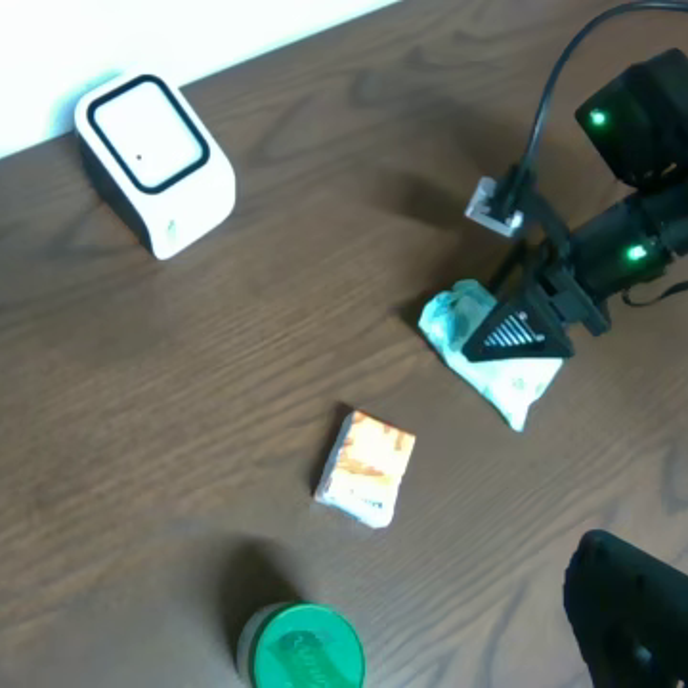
my fingertips and the white barcode scanner at (155, 161), less than 200 millimeters apart? Format: JSON
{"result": false}
The green-lidded jar at (299, 643): nearer than 230 millimeters to the end effector's fingertips? Format: JSON
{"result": false}
